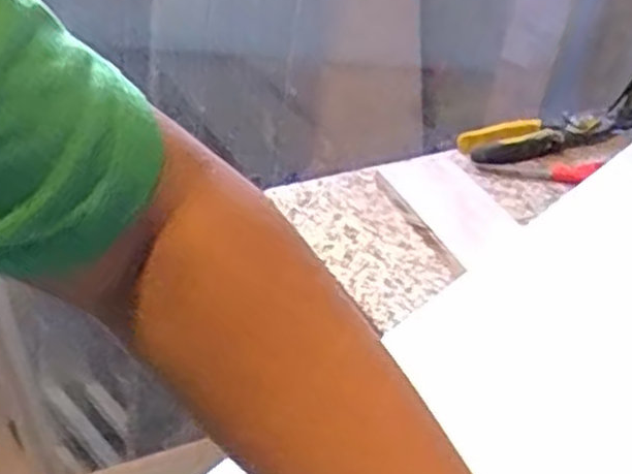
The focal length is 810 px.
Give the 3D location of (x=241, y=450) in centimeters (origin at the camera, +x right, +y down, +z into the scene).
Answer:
(-3.0, 8.9, 34.2)

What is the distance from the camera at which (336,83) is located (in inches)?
41.90

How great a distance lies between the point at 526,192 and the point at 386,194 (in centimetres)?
14.3

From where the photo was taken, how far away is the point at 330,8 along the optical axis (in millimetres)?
1166

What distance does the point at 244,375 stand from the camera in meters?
0.338

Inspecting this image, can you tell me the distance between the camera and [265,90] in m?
1.061

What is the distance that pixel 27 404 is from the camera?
851 mm

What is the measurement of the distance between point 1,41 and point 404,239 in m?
0.486

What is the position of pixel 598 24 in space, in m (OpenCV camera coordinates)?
(0.379, -0.284, 1.074)

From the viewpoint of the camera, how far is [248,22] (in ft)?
3.528

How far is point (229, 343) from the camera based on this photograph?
0.340 m

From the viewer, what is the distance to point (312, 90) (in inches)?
41.87

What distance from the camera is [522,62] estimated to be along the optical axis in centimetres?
116.6

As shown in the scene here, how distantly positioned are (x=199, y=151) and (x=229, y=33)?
0.744m

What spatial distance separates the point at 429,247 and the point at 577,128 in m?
0.302

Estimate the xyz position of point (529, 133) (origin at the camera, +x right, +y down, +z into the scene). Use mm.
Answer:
(236, -113, 883)
